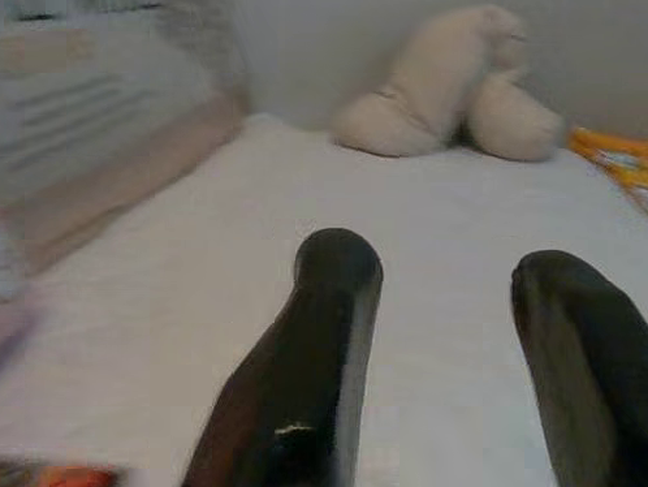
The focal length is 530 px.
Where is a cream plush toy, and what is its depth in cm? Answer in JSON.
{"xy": [456, 76], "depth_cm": 102.8}
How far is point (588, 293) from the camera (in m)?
0.085
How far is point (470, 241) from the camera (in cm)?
72.7
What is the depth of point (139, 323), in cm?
51.2
